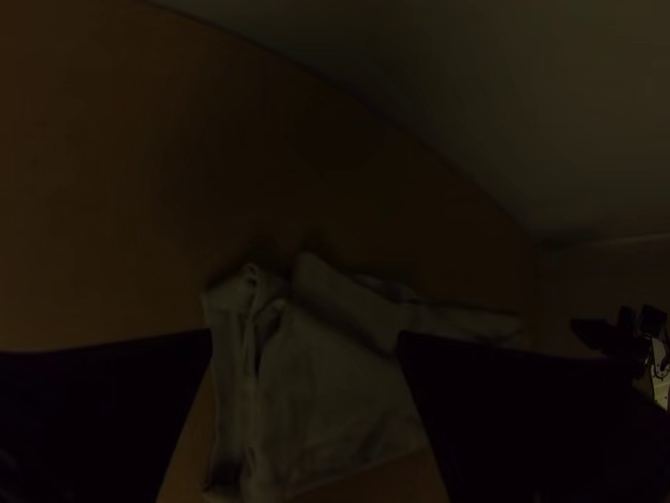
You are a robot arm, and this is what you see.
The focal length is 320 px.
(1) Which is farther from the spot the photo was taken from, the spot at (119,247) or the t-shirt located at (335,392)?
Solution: the t-shirt located at (335,392)
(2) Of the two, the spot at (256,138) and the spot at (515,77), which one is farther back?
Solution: the spot at (515,77)
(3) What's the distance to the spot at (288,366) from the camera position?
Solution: roughly 24.2 cm
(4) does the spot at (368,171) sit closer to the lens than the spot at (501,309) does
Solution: yes
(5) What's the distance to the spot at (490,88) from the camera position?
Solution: roughly 33.8 cm
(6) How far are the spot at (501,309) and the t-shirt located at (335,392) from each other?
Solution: roughly 43.2 cm
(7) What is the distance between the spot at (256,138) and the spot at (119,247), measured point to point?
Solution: roughly 14.9 cm
